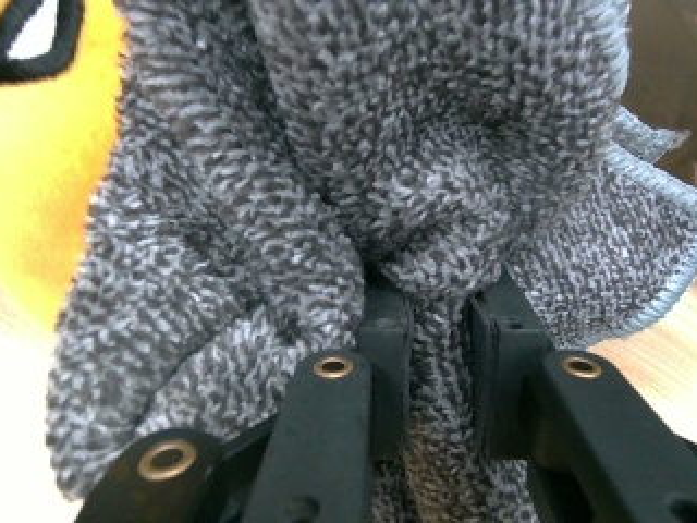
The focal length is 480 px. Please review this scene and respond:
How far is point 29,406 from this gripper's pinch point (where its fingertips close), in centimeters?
11.9

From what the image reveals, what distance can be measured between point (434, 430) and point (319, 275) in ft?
0.108

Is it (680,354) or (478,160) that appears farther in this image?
(680,354)

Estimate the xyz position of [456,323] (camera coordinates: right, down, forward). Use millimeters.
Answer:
(19, 11, 81)

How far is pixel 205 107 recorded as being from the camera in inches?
2.83

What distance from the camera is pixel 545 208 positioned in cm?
8.3

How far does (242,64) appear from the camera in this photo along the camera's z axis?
0.074 m

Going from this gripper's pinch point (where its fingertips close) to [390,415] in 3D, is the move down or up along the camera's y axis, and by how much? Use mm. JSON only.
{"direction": "down", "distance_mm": 18}

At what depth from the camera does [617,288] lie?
0.318 ft

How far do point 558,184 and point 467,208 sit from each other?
0.018 m

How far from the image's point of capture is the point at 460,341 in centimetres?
8.1

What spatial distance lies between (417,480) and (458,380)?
0.79 inches

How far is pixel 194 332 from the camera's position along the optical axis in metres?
0.080

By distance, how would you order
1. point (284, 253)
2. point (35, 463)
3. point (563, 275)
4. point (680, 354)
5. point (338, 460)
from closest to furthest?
point (338, 460)
point (284, 253)
point (563, 275)
point (35, 463)
point (680, 354)

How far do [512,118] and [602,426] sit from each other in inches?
1.87

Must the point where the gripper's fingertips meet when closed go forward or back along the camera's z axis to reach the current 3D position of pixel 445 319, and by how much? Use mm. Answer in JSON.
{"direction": "back", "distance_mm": 31}

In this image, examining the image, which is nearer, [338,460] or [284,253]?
[338,460]

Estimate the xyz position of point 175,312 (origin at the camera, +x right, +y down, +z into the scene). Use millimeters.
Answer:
(-28, 8, 79)

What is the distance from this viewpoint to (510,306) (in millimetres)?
77

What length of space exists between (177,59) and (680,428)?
19.0 centimetres

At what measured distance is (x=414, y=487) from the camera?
8.5 centimetres

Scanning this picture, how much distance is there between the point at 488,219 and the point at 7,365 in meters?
0.146

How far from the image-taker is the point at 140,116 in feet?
0.252

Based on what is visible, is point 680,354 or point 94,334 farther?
point 680,354

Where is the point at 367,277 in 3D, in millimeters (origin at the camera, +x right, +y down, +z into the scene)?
(4, 3, 85)

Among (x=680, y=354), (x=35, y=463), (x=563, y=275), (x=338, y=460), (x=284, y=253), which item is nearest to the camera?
(x=338, y=460)

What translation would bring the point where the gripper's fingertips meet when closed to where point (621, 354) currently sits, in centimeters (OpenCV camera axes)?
(8.4, 2.8, 5.6)
